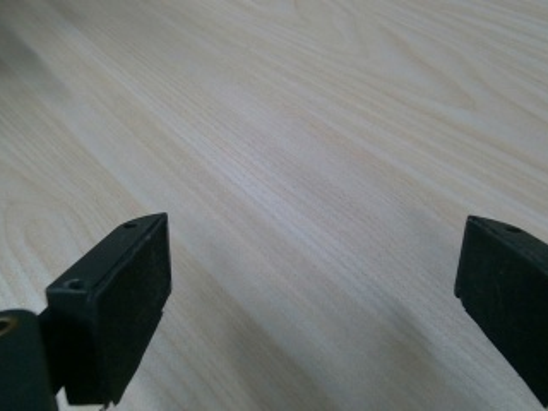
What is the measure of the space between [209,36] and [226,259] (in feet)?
0.41

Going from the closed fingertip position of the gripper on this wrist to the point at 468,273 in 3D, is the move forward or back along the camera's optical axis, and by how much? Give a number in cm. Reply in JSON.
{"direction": "back", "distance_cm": 2.1}

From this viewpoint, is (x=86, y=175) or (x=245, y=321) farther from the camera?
(x=86, y=175)

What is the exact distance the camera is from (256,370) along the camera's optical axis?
0.377 feet

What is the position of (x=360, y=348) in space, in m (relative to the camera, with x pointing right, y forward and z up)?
(0.027, 0.116, -0.045)

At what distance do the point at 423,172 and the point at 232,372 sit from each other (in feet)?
0.34

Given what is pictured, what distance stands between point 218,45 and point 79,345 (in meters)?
0.17

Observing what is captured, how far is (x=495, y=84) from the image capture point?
6.59 inches

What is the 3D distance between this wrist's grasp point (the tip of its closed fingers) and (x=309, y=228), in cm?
2.6

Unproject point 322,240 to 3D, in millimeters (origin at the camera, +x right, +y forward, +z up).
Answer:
(18, 135, -13)

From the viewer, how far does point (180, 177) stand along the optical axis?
0.15 metres

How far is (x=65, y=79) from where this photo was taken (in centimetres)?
18.6

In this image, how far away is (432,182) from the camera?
0.14m

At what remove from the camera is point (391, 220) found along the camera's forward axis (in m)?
0.14

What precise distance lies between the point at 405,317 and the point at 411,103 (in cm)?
9.5

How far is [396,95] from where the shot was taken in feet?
0.55

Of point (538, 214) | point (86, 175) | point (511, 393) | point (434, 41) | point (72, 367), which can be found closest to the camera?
point (72, 367)

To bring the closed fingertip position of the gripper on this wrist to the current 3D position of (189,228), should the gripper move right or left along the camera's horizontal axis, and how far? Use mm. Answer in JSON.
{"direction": "left", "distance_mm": 42}

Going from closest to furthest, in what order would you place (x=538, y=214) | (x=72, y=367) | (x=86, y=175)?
(x=72, y=367), (x=538, y=214), (x=86, y=175)

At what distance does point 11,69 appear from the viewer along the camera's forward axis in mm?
192

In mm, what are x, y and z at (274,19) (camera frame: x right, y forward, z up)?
(1, 200, 100)

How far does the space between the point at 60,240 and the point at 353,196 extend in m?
0.11

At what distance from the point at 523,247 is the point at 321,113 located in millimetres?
106

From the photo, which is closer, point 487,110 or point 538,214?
point 538,214

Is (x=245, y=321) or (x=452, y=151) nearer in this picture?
(x=245, y=321)

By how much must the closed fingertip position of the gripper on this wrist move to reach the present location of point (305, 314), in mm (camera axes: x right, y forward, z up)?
(1, 10, -27)

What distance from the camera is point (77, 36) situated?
203mm
